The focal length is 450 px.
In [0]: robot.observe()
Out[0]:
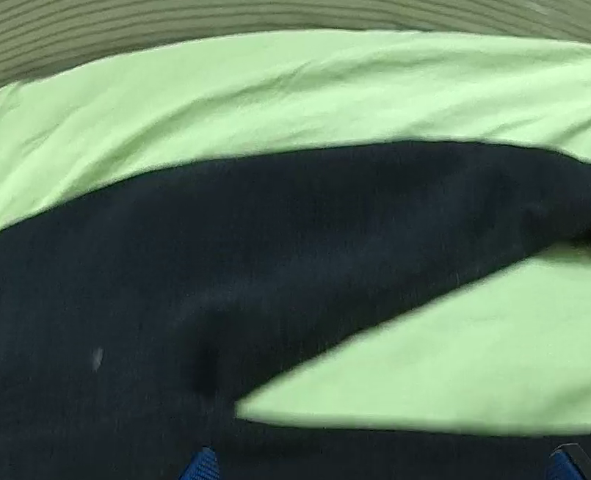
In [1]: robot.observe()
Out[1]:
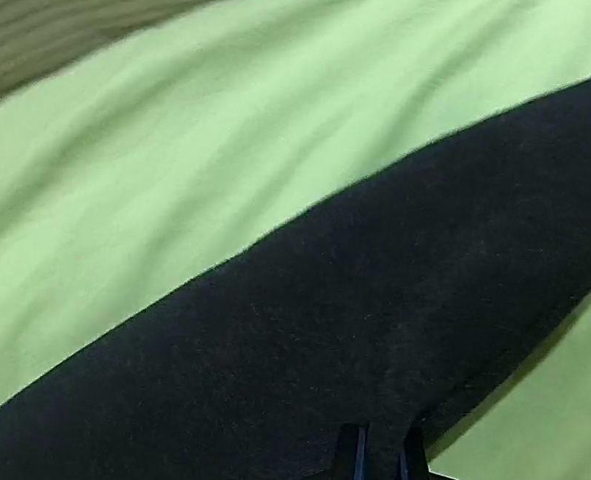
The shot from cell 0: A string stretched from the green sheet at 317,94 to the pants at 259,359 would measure 233mm.
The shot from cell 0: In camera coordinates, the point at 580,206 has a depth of 253mm.
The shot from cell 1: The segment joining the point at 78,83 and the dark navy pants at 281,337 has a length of 200mm.
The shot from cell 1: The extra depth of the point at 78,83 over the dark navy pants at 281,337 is 64mm.
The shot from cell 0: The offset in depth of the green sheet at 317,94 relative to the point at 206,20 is -61mm.
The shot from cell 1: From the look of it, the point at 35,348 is 205mm from the camera.
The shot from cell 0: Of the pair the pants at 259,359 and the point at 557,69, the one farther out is the point at 557,69.
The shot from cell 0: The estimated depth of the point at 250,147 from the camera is 342mm.
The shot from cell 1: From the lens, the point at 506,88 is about 277mm away.
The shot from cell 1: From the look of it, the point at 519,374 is 174mm from the camera.
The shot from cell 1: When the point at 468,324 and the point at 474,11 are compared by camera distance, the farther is the point at 474,11.
